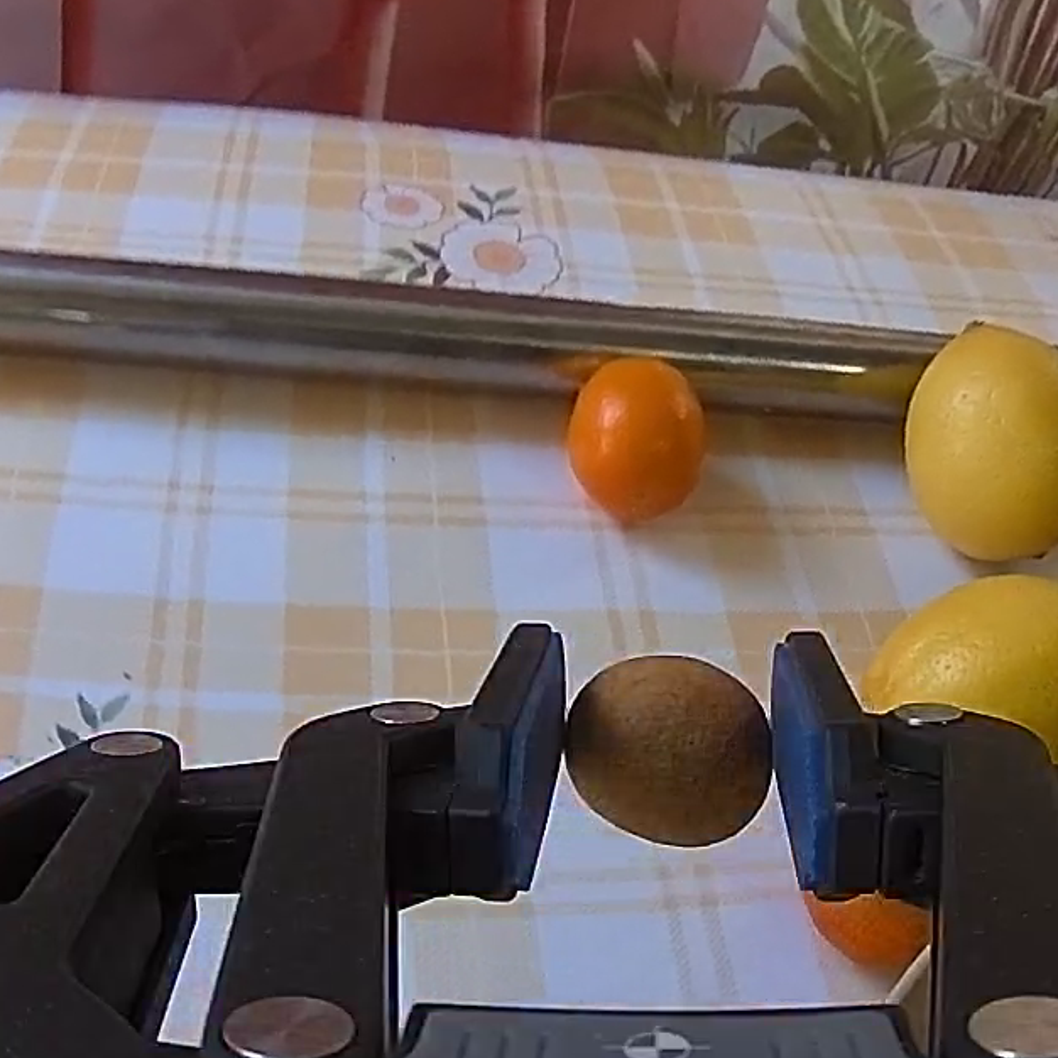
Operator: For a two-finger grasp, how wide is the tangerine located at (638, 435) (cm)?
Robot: It's about 3.5 cm across.
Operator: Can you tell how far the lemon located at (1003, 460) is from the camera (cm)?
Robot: 31.0 cm.
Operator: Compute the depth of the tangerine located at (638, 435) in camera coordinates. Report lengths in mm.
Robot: Its depth is about 306 mm.
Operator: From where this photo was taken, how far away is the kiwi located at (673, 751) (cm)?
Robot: The depth is 13.2 cm.
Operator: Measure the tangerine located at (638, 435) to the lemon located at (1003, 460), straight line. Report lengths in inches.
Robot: They're about 3.6 in apart.
